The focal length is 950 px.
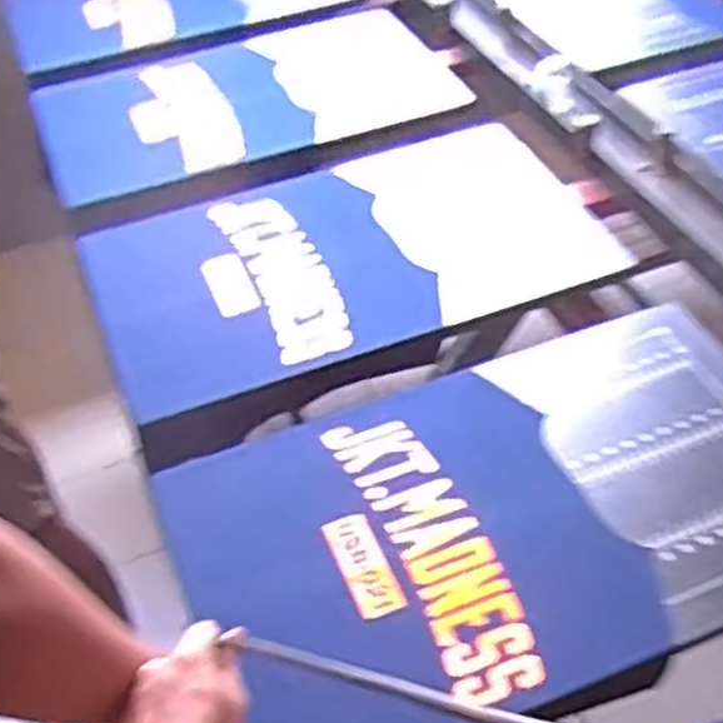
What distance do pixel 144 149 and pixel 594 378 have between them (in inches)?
33.15

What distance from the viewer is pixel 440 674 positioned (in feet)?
2.467

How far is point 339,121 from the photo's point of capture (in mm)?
1560

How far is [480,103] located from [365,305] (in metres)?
0.538

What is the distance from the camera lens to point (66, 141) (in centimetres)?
157.6

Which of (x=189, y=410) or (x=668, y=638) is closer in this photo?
(x=668, y=638)

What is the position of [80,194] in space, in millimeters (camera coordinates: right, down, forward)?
(-384, -220, 1453)

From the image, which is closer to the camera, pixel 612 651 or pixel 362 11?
pixel 612 651

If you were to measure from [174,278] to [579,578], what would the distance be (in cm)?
67.2

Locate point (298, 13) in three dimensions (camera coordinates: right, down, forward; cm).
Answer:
(-10.2, -62.1, 192.0)

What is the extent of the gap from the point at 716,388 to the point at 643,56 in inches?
33.93

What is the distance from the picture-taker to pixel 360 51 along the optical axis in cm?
175.6

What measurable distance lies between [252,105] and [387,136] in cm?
25.9

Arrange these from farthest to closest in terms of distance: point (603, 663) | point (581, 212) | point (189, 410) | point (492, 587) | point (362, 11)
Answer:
point (362, 11)
point (581, 212)
point (189, 410)
point (492, 587)
point (603, 663)

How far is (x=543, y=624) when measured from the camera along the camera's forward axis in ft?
2.524

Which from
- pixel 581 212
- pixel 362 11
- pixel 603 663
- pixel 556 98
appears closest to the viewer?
pixel 603 663

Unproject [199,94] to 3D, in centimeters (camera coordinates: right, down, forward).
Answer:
(-25.5, -42.3, 171.6)

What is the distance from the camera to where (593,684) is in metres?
0.716

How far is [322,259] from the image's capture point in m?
1.269

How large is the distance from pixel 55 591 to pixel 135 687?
0.383 feet

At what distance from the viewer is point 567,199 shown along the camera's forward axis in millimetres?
1347

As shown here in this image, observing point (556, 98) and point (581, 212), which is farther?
point (556, 98)

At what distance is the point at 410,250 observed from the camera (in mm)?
1254
